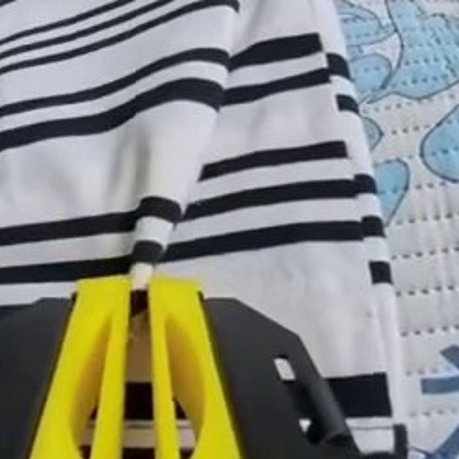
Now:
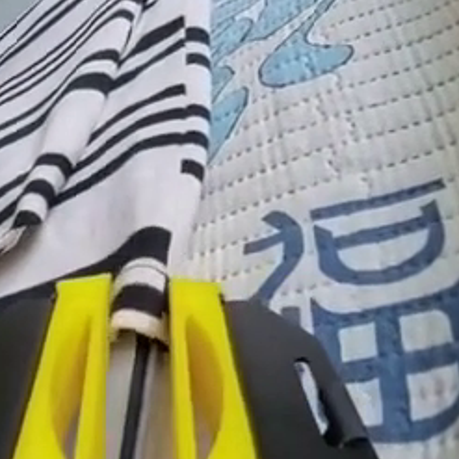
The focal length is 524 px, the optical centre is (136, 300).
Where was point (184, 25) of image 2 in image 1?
[321, 47]
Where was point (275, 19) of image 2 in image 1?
[425, 76]
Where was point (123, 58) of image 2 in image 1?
[234, 63]
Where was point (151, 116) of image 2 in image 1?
[308, 182]
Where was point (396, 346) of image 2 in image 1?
out of view
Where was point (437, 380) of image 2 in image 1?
out of view
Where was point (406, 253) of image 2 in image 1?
out of view
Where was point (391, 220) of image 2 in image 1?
out of view
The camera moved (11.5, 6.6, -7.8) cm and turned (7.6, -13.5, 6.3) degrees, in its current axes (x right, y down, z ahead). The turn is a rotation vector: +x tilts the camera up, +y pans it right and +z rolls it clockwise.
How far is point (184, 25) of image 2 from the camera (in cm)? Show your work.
In image 1: (321, 47)
Lens distortion: too large to triangulate
Depth ≈ 32.1 cm
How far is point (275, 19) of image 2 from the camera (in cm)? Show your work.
In image 1: (425, 76)
Lens distortion: too large to triangulate
Depth ≈ 30.4 cm
